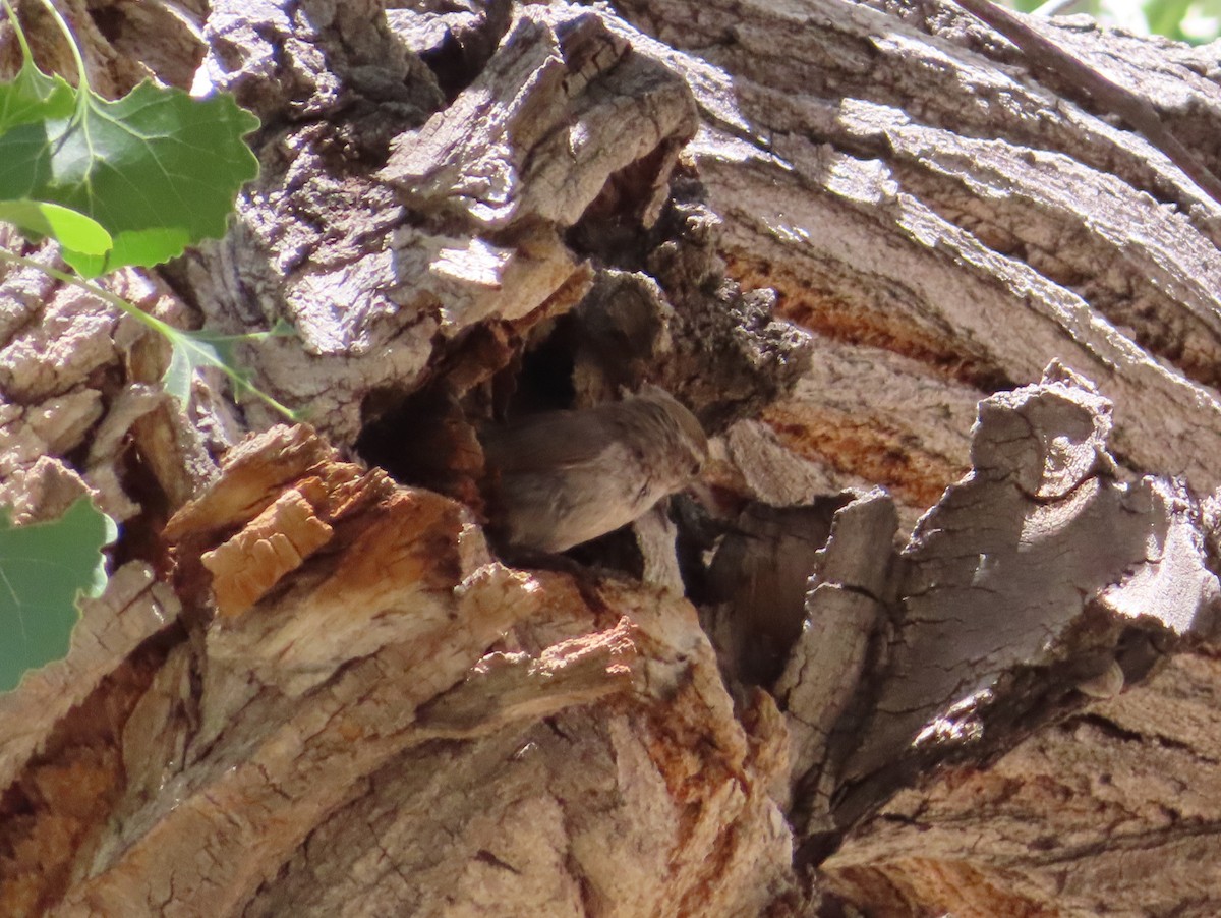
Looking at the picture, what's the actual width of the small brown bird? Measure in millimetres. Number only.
53
